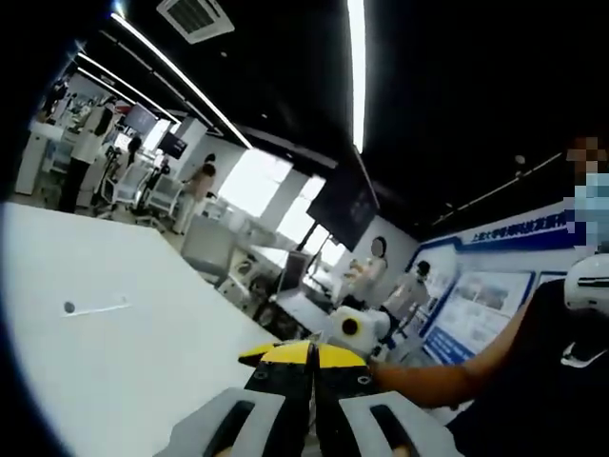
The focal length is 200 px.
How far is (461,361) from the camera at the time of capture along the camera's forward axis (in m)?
1.12

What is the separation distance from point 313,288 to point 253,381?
5.741ft

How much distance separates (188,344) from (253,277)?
72.92 inches

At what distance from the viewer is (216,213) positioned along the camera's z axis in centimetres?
419.3

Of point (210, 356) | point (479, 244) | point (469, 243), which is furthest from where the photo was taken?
point (469, 243)

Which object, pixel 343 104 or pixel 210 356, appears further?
pixel 343 104

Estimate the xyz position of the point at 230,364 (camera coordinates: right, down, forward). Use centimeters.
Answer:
(-25.2, 34.3, 49.3)

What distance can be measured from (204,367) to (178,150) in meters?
3.62

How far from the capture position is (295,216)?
4900 millimetres

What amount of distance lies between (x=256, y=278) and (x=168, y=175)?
2174 millimetres

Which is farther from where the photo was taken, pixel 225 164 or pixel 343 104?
pixel 225 164

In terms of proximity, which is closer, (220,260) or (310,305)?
(310,305)

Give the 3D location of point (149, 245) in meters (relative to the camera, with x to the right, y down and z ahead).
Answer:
(-0.821, -0.020, 0.753)

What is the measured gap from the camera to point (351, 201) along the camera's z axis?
3.058ft

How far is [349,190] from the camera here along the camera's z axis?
874 mm

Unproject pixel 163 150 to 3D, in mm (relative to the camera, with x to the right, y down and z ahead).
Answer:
(-2479, -1601, 2292)

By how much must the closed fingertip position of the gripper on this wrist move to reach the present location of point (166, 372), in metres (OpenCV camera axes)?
(-0.347, 0.240, 0.182)

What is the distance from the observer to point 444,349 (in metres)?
1.42

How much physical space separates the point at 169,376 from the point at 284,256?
261.8cm

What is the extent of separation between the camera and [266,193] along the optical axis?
5011 millimetres

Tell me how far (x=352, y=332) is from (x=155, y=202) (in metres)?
3.21

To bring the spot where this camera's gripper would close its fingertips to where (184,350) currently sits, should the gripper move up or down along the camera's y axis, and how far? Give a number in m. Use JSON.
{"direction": "down", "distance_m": 0.230}

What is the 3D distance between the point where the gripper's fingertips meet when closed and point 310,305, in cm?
104.9

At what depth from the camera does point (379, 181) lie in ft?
11.98

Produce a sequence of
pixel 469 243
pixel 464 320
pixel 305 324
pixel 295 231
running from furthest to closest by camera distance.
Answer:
pixel 295 231
pixel 469 243
pixel 464 320
pixel 305 324

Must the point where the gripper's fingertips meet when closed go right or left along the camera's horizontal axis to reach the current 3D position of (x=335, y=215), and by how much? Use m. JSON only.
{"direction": "right", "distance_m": 0.093}

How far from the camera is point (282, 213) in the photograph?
4.93 m
